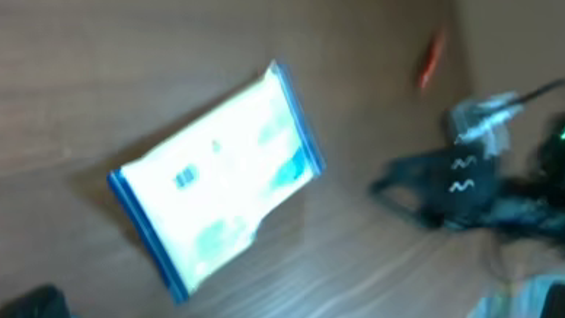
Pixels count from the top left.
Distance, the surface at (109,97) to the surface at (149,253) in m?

0.131 metres

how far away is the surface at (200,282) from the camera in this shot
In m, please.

0.427 metres

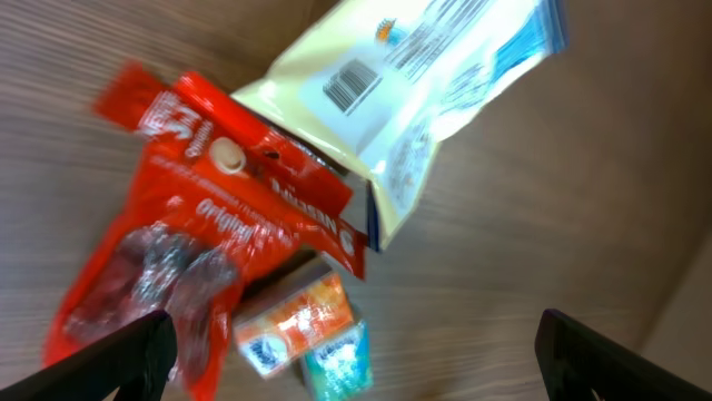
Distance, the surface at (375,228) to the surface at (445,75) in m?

0.098 metres

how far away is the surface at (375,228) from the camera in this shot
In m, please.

0.216 metres

